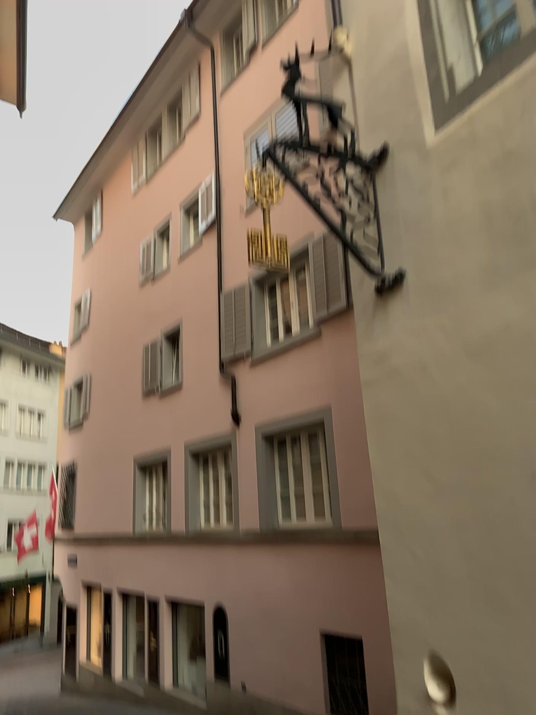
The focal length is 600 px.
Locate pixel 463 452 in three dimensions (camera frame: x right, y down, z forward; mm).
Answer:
(1033, 515, 3174)

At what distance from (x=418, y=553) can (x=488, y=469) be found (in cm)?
74

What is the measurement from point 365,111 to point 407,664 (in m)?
3.55

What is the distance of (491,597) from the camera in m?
2.94

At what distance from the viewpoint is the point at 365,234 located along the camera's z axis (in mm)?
4059

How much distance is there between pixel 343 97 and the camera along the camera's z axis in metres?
4.27

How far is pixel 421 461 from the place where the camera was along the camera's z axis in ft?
11.4

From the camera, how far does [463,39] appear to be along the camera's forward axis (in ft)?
11.9

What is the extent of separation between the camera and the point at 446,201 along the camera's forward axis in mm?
3385

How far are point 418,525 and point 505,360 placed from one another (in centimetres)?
111

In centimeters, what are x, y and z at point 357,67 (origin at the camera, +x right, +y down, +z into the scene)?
(63, -206, 427)

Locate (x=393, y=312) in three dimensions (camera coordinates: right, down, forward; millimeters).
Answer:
(791, -271, 3793)

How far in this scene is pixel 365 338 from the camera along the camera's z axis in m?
4.03

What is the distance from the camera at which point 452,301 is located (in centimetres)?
331

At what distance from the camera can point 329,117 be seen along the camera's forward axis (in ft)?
12.9

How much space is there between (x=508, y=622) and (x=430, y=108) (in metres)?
2.85
